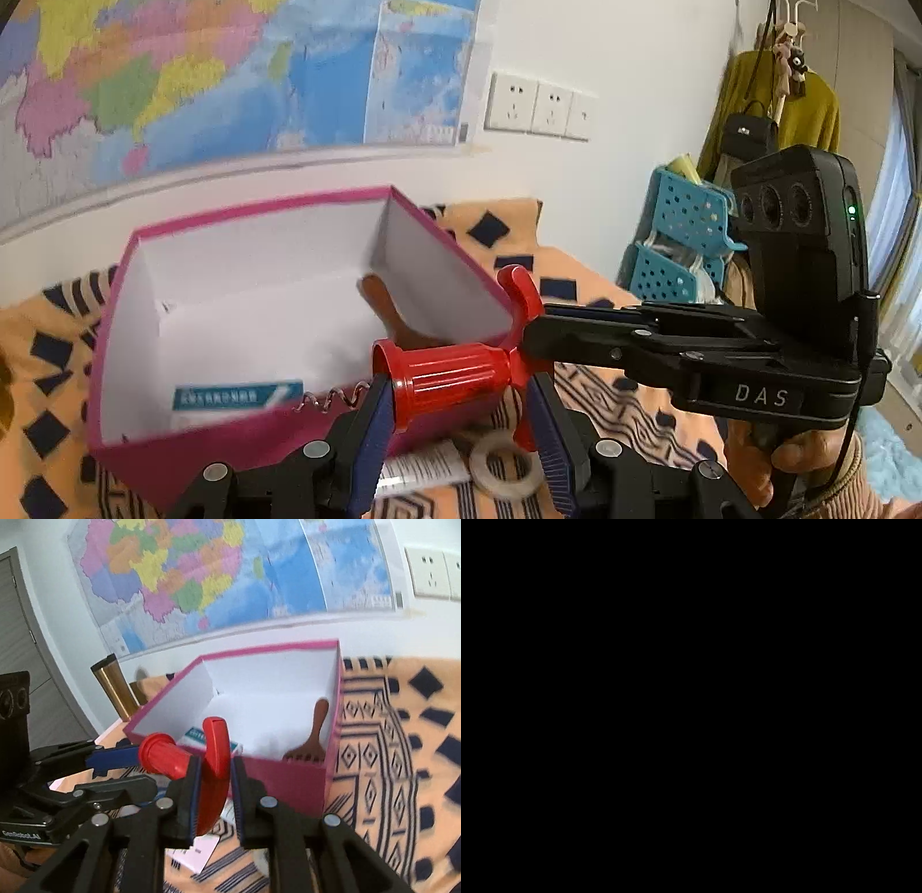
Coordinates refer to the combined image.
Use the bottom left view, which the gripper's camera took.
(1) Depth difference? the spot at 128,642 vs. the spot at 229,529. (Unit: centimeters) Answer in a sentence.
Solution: Measured from the camera, the spot at 128,642 sits behind the spot at 229,529 by 33.8 cm.
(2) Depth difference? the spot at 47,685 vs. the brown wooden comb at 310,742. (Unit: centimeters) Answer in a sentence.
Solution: Measured from the camera, the spot at 47,685 sits behind the brown wooden comb at 310,742 by 72.1 cm.
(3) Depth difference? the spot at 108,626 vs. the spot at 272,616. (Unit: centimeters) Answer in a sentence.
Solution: Measured from the camera, the spot at 108,626 sits behind the spot at 272,616 by 25.6 cm.
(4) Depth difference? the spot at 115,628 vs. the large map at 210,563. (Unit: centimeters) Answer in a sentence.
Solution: Measured from the camera, the spot at 115,628 sits behind the large map at 210,563 by 26.7 cm.
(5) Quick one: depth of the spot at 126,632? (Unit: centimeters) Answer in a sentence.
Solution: As far as I can tell, the spot at 126,632 is 61.2 cm from the camera.
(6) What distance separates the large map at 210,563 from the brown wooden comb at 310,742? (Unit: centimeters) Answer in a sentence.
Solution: The distance from the large map at 210,563 to the brown wooden comb at 310,742 is 38.2 cm.
